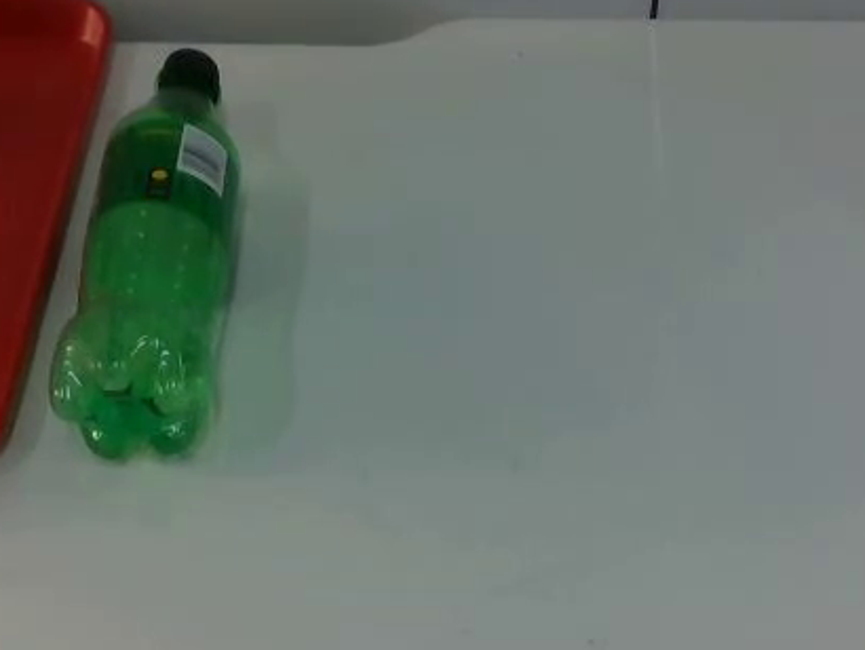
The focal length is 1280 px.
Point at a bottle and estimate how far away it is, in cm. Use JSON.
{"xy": [133, 370], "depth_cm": 48.7}
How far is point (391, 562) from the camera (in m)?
0.476
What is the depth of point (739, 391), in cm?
52.7
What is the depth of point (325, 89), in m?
0.680
